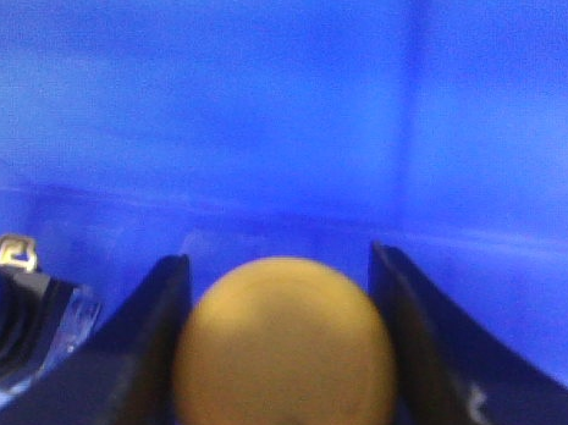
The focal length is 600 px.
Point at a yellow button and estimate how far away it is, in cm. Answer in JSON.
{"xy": [285, 357], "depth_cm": 9.4}
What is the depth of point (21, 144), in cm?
20.4
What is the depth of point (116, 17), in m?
0.132
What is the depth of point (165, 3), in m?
0.125
